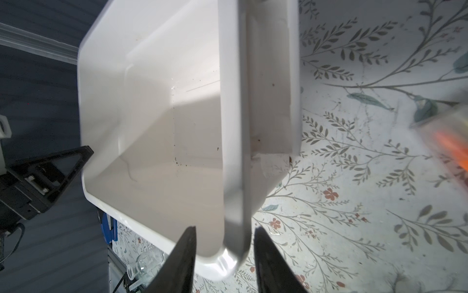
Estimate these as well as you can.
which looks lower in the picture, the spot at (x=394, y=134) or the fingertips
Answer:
The fingertips are lower in the picture.
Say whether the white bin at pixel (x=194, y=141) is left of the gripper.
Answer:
Yes
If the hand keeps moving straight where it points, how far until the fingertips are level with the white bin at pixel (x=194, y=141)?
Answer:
10.2 inches or so.
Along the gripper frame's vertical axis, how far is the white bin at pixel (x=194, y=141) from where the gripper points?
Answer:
Shift 2.8 inches down.
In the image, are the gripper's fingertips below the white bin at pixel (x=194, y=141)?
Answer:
Yes.
